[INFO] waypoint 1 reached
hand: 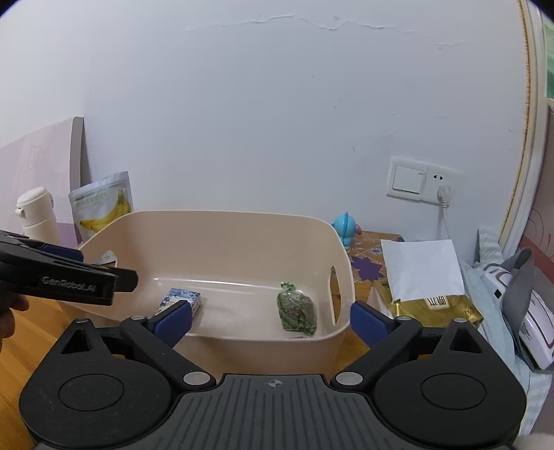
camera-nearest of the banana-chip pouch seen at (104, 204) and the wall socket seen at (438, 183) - The banana-chip pouch.
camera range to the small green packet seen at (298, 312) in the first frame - 31cm.
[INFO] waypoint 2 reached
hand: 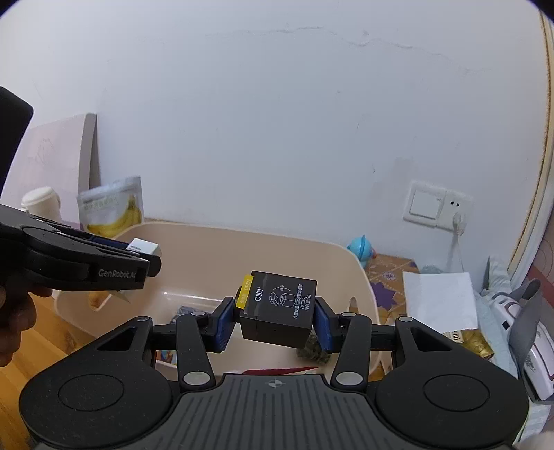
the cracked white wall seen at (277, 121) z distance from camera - 47cm.
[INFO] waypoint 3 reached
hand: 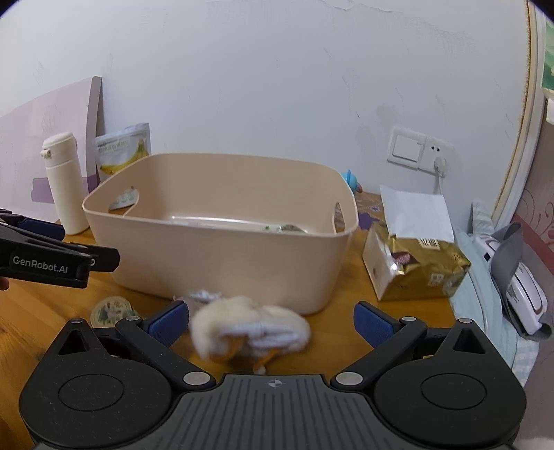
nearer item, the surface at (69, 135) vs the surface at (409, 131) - The surface at (69, 135).
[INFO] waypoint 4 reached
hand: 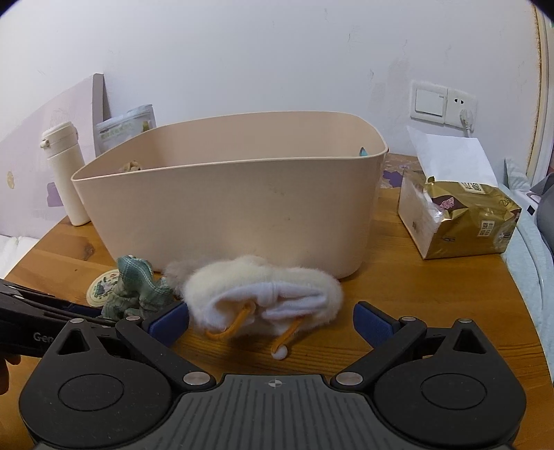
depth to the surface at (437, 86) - 40cm.
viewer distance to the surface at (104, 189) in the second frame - 36cm.
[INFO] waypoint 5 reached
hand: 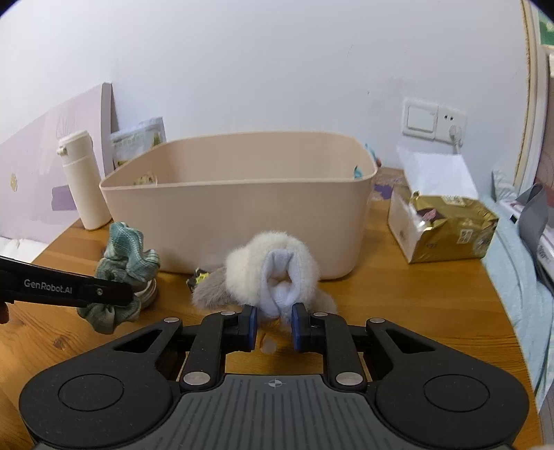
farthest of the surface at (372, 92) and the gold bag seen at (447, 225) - The surface at (372, 92).
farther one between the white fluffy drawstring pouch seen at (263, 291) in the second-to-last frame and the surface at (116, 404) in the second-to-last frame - The white fluffy drawstring pouch seen at (263, 291) in the second-to-last frame.
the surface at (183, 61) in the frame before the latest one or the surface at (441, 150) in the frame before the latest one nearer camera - The surface at (441, 150) in the frame before the latest one.
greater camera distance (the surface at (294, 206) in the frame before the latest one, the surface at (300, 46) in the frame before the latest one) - The surface at (300, 46) in the frame before the latest one.
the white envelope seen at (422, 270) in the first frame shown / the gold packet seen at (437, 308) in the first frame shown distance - 6cm.
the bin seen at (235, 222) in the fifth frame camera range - 22cm.
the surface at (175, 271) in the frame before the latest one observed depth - 17cm.
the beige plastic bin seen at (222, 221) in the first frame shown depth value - 34cm.
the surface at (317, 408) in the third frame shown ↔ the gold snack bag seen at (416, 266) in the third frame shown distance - 28cm.
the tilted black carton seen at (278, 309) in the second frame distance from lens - 12cm.
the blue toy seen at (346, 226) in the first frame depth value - 47cm.
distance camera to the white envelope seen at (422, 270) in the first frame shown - 29cm.
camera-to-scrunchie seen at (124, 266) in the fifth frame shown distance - 19cm.
